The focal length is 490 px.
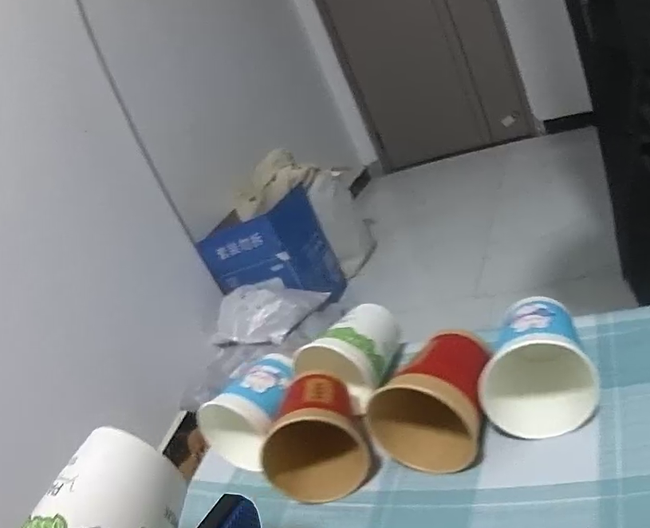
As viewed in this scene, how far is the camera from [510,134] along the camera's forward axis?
229.8 centimetres

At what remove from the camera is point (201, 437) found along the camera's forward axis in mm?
1089

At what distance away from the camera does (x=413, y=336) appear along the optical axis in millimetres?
1191

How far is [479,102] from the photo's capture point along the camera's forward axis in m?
2.280

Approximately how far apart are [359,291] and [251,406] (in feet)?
3.935

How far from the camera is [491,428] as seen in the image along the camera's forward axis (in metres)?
0.294

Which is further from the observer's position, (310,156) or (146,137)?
(310,156)

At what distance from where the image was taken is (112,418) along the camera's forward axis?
1071mm

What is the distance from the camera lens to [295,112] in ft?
7.078

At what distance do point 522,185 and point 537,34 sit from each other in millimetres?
869

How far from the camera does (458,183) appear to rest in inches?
80.60

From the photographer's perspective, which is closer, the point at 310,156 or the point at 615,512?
the point at 615,512

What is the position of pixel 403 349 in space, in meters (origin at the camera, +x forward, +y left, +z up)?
(0.424, -0.069, -0.075)

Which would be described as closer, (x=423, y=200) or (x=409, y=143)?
(x=423, y=200)

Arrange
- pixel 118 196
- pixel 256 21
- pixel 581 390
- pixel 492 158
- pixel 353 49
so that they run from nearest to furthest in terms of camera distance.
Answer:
pixel 581 390 < pixel 118 196 < pixel 256 21 < pixel 492 158 < pixel 353 49

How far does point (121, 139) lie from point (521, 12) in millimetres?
1785

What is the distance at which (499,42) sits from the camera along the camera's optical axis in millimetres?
2093

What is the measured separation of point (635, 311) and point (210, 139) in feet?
5.003

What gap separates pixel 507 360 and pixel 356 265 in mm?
1416

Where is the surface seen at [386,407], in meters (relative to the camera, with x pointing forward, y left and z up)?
(0.300, -0.038, -0.091)

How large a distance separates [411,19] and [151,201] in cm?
158.4

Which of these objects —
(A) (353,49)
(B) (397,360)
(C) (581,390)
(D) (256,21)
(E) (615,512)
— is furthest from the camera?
(A) (353,49)

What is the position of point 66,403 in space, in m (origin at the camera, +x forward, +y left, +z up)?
(0.981, 0.606, -0.270)
